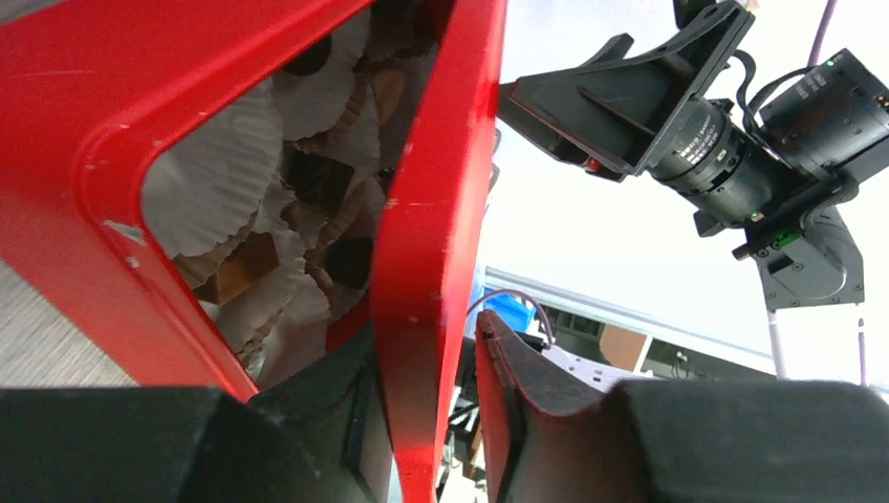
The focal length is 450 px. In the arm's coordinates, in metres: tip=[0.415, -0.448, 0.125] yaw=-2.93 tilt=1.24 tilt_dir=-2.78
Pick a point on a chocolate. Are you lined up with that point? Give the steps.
Chocolate: pixel (309, 65)
Spot straight below the gripper: (237, 254)
Offset right in the image: about 0.066 m
Offset up in the image: about 0.048 m
Image right, in the arm's axes = (cos(yaw), sin(yaw)) = (cos(-2.93), sin(-2.93)) = (-0.978, -0.210)
Image up, in the arm's axes = (-sin(yaw), cos(yaw)) = (0.210, -0.978)
Move = offset right * image right + offset up * image up = 0.066 * (-0.978, -0.210) + 0.048 * (0.210, -0.978) = (-0.054, -0.061) m
Goal = tip + move = (0.415, -0.448) + (-0.054, -0.061) = (0.361, -0.509) m
Length of the move = sqrt((-0.054)^2 + (-0.061)^2) = 0.081 m
Lined up (within 0.02 m)? 0.081 >= 0.02, so no
